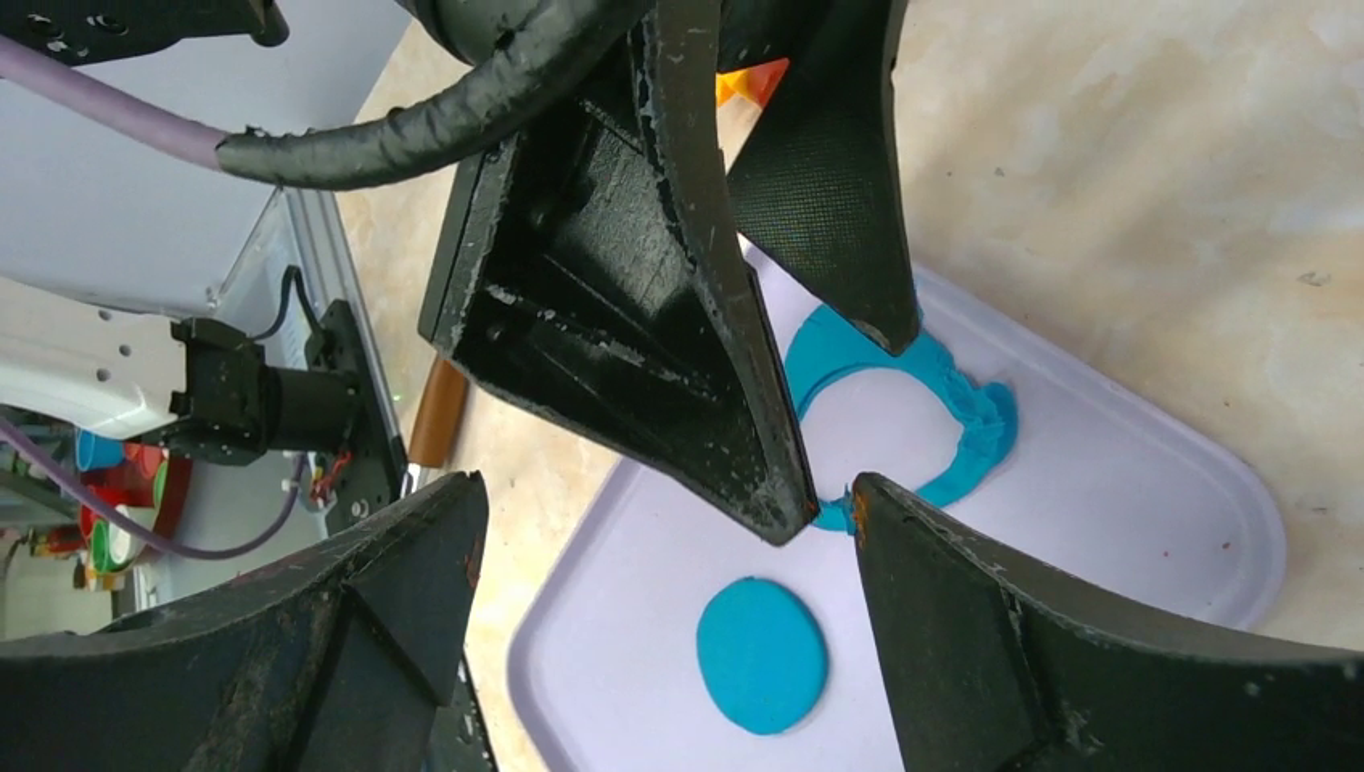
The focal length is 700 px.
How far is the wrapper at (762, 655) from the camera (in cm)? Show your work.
Physical size ≈ 6.2 cm
Endpoints: (727, 585), (796, 723)
Size in the image = √((796 − 727)² + (723 − 585)²) = 154 px
Depth = focal length × physical size / size in the image = 700 × 6.2 / 154 = 28.2 cm
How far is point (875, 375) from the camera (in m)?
0.281
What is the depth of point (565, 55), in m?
0.089
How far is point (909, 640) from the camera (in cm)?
11.2
